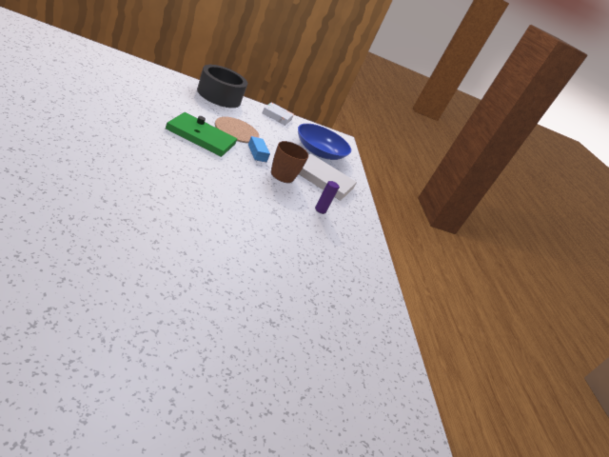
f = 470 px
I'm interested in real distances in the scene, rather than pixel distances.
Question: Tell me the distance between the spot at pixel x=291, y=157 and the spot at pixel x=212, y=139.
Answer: About 14.7 cm

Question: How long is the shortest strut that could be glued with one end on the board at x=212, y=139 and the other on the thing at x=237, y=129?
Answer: About 1.1 cm

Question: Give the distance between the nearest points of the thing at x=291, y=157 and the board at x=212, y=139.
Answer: About 8.0 cm

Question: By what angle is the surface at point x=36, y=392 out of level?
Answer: About 0°

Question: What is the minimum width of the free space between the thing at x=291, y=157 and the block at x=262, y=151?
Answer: About 1.6 cm

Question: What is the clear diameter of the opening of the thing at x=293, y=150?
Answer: About 5.5 cm

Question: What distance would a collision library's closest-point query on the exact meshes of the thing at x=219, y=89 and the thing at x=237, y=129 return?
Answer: About 4.9 cm

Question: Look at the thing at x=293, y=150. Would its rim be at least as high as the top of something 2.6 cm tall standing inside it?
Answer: Yes

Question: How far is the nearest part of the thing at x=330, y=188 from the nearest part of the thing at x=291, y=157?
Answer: About 6.2 cm

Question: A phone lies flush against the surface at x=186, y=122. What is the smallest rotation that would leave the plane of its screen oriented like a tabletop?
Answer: About 0°

